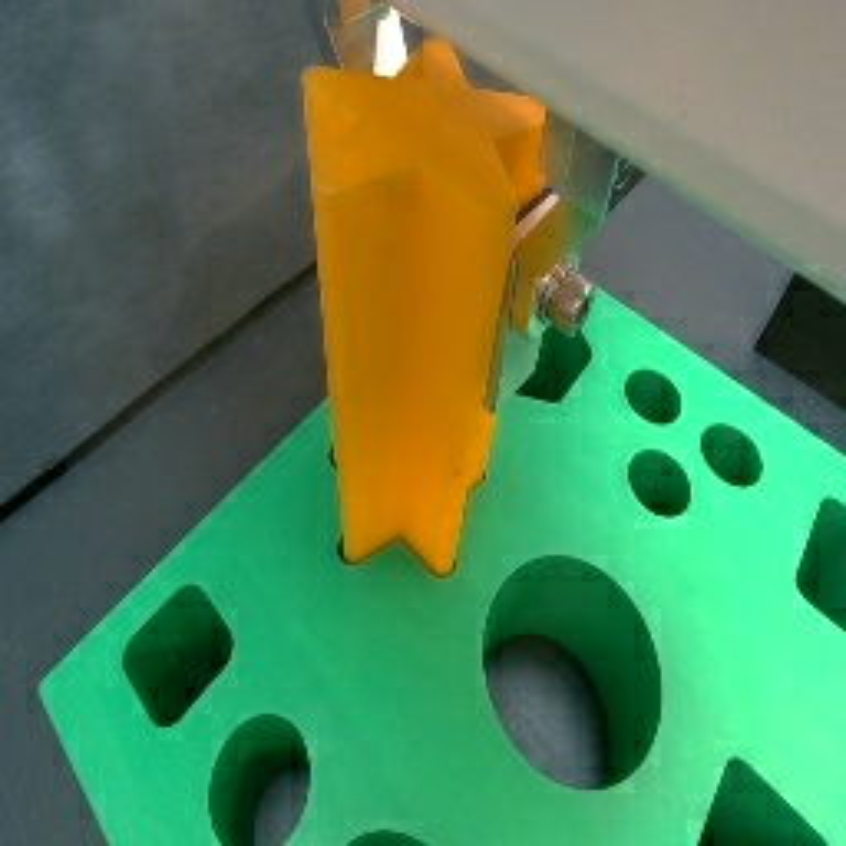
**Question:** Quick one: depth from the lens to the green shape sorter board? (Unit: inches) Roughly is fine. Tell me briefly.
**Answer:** Estimated at 7 in.

